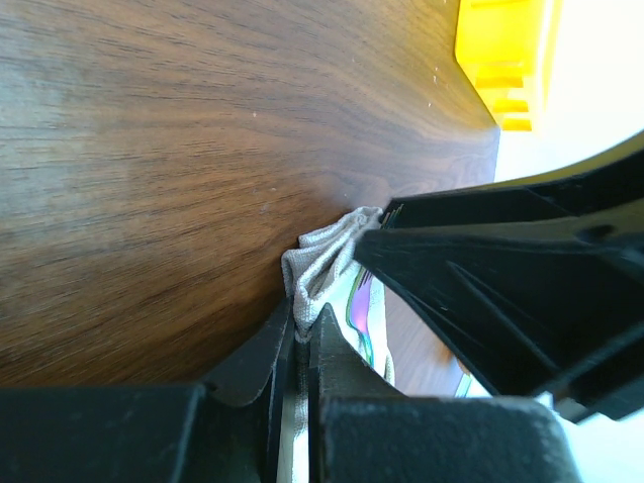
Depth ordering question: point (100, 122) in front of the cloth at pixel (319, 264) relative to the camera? Yep
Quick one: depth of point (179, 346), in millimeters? The depth is 109 millimeters.
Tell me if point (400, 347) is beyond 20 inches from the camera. Nope
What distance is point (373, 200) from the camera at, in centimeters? Looks like 21.4 centimeters.
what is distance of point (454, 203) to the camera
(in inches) Maybe 6.6 inches.
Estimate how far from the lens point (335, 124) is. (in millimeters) That's 164 millimeters.
